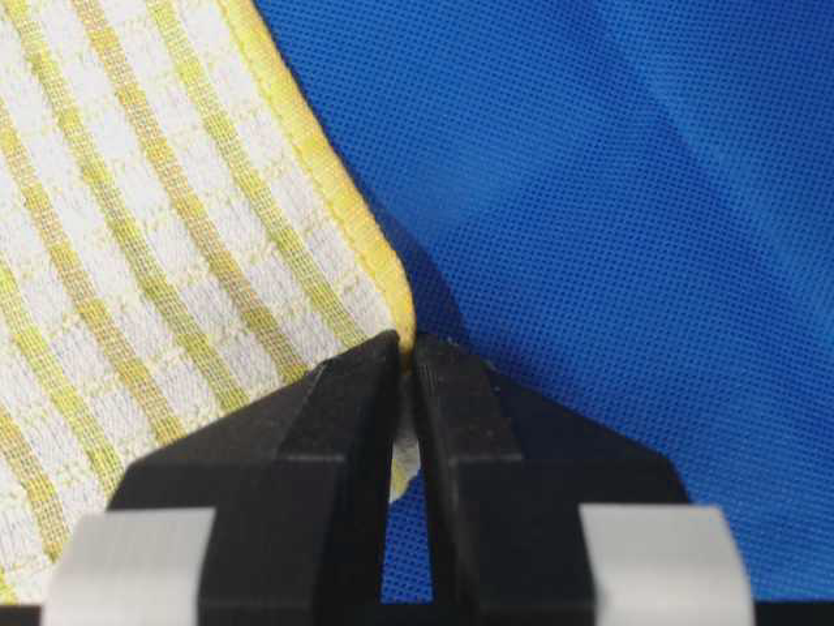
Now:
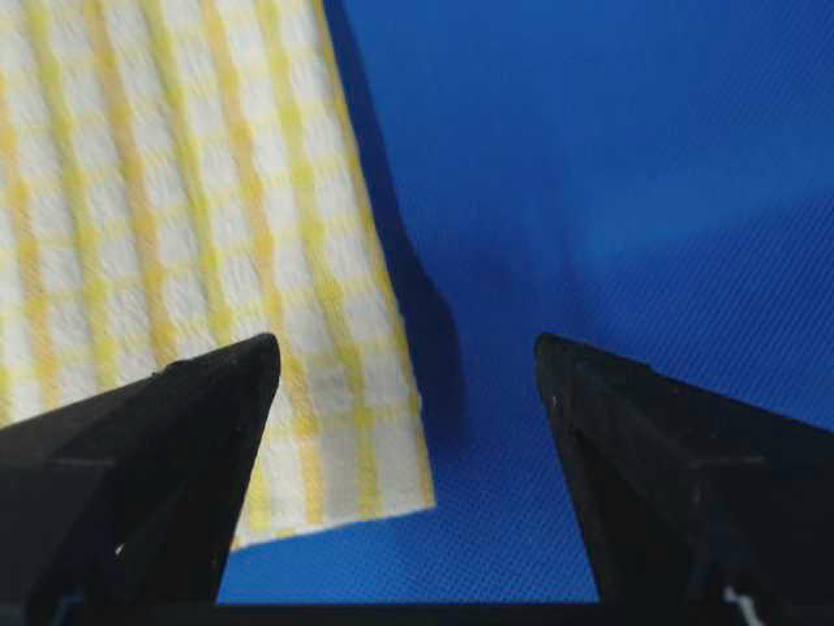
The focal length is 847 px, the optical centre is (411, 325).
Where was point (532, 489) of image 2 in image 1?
out of view
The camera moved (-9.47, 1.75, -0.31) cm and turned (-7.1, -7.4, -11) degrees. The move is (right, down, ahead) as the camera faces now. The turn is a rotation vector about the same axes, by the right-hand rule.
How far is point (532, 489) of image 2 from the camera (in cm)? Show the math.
Match in image 1: out of view, so can't triangulate
Estimated depth ≈ 18.7 cm
